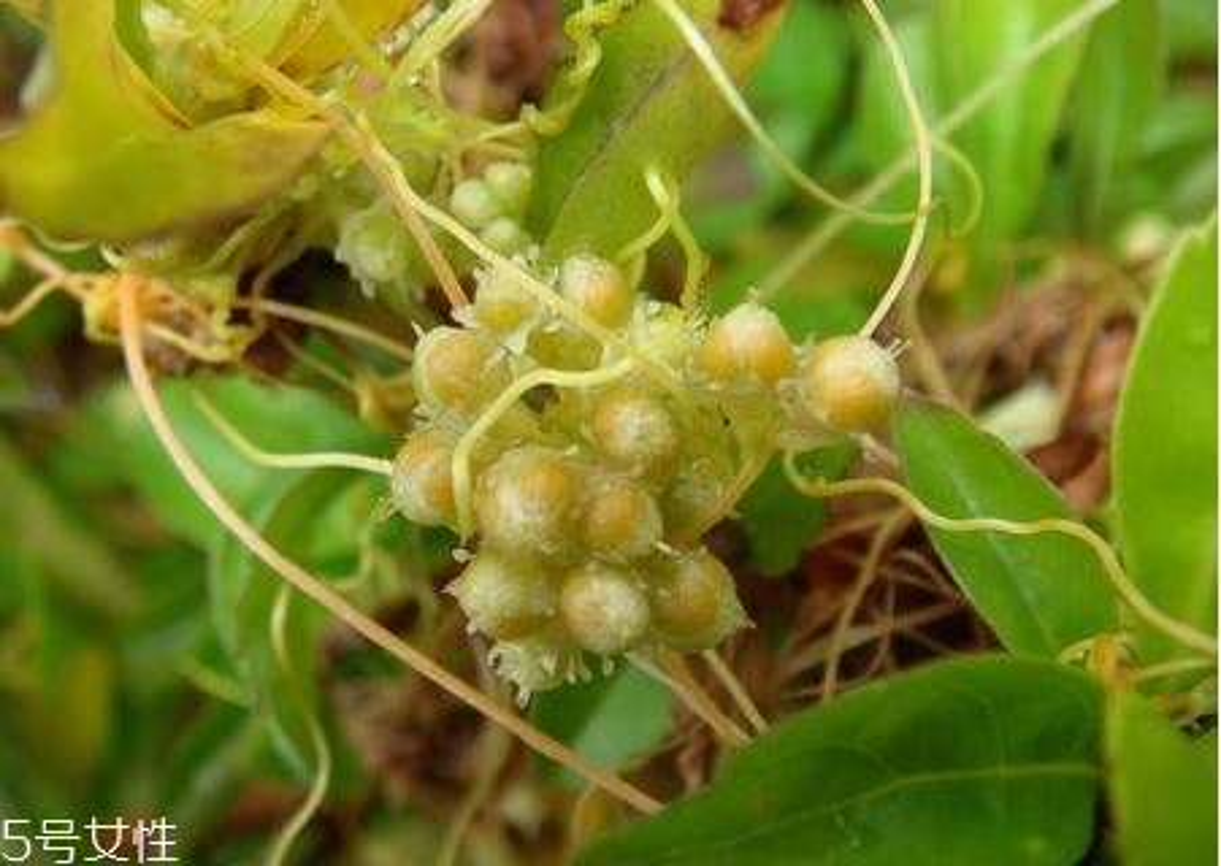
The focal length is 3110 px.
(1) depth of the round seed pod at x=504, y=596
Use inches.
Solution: approx. 3.7 inches
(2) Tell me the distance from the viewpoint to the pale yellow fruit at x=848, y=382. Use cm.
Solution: approx. 9.5 centimetres
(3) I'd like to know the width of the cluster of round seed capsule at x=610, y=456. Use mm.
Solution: approx. 13 millimetres
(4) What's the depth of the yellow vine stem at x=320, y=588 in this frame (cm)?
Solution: approx. 10.5 centimetres
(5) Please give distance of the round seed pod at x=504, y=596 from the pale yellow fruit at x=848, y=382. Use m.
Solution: approx. 0.012 metres
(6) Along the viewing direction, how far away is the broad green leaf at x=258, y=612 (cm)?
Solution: approx. 12.1 centimetres
